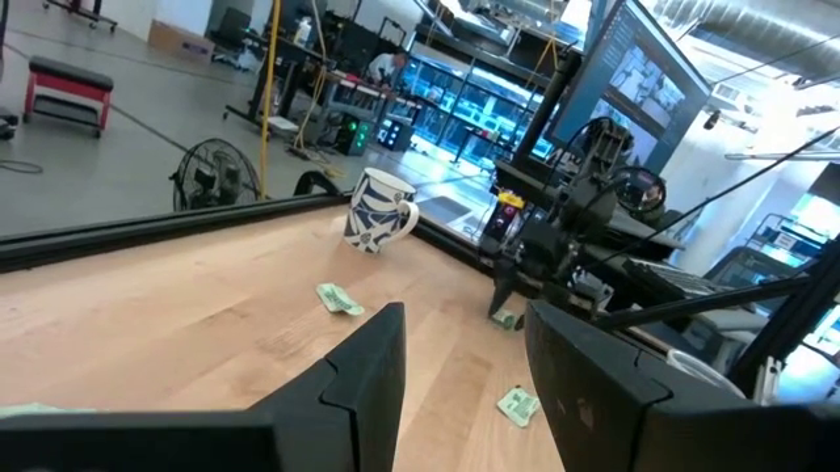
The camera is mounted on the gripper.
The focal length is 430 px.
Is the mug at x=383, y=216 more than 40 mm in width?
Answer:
yes
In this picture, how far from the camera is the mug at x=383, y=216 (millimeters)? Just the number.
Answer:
600
